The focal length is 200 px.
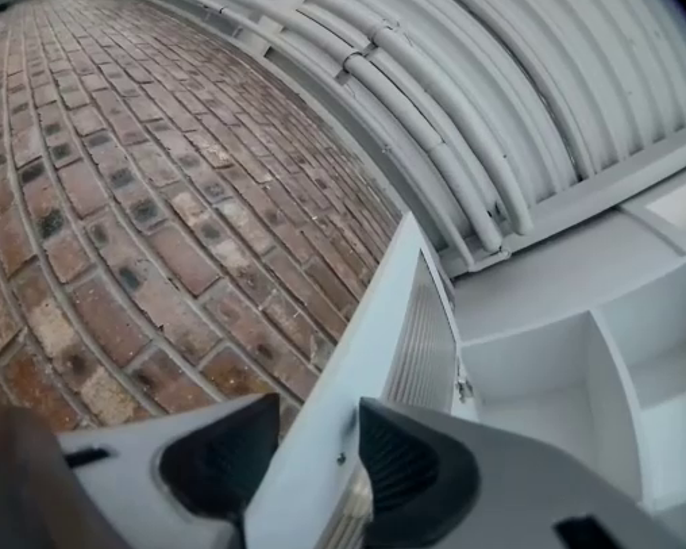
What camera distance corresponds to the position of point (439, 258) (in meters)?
1.111

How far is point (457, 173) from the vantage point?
0.707m

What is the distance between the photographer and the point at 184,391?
16.7 cm

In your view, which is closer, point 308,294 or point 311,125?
point 308,294

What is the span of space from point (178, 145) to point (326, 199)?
1.138 feet

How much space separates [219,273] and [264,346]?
120 millimetres

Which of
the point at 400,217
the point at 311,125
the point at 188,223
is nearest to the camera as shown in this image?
the point at 188,223

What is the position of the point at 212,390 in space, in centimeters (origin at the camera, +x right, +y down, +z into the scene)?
(-15.3, 13.3, 18.9)

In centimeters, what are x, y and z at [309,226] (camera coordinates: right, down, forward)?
(-6.9, -10.2, 42.8)

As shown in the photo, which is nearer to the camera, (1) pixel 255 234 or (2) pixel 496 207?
(1) pixel 255 234

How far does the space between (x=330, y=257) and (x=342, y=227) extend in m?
0.117

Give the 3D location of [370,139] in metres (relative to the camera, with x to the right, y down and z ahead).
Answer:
(0.136, -0.635, 0.891)

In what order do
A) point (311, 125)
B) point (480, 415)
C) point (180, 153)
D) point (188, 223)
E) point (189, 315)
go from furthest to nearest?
point (311, 125) > point (480, 415) > point (180, 153) > point (188, 223) > point (189, 315)

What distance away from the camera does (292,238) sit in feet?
1.238

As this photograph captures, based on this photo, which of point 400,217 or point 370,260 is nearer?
point 370,260

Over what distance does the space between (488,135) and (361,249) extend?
2.192ft

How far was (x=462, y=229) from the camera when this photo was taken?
114.6 centimetres

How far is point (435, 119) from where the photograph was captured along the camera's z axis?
0.913 metres

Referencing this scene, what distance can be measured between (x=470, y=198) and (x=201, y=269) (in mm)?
893

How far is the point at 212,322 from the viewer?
0.223m

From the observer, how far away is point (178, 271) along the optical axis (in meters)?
0.216

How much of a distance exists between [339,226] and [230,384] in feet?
1.353

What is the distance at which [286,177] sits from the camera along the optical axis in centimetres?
44.4
